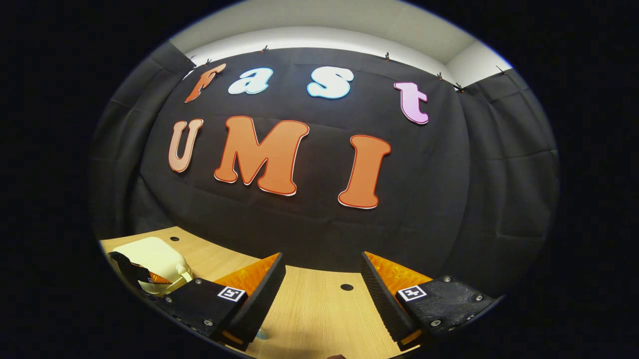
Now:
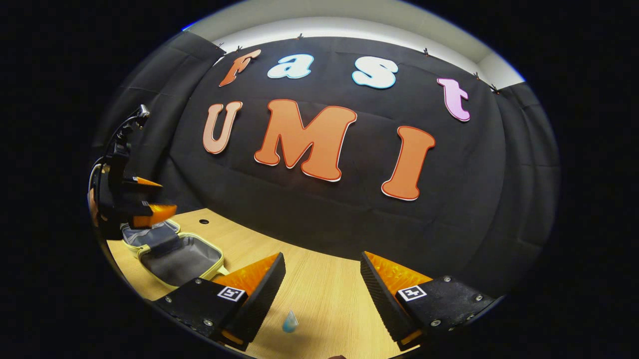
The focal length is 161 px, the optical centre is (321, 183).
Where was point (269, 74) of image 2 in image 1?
[230, 89]
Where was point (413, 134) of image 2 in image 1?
[366, 143]
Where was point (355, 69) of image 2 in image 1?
[311, 80]
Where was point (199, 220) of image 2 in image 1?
[170, 237]
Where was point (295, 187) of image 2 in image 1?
[254, 202]
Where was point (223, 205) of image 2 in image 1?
[191, 222]
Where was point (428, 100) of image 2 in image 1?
[383, 106]
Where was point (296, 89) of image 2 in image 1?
[253, 104]
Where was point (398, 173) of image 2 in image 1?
[354, 183]
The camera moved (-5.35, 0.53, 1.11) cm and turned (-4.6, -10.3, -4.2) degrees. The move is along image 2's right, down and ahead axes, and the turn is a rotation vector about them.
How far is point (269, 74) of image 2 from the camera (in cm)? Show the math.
In image 1: (230, 89)
Lens distortion: too large to triangulate
Estimated depth ≈ 61.2 cm
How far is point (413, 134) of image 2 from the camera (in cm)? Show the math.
In image 1: (366, 143)
Lens distortion: too large to triangulate
Estimated depth ≈ 48.8 cm
